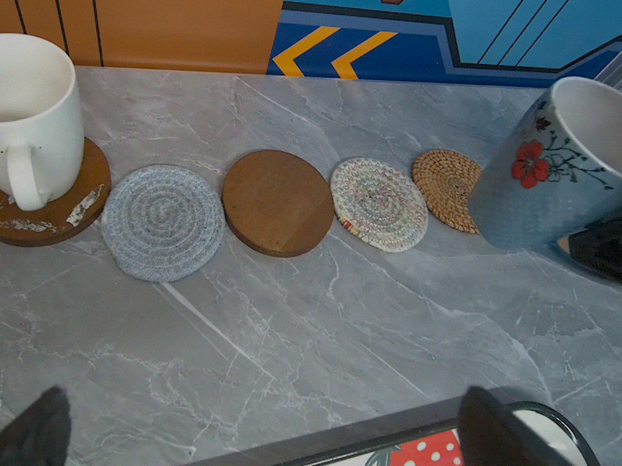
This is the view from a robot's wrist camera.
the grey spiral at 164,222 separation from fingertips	26.4 centimetres.
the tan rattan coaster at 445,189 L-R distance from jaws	Right: 20.6 centimetres.
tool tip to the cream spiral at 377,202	33.5 centimetres.
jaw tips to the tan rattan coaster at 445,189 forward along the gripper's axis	32.9 centimetres.
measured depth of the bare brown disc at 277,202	37.3 centimetres.
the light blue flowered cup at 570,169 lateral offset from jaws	Right: 17.7 centimetres.
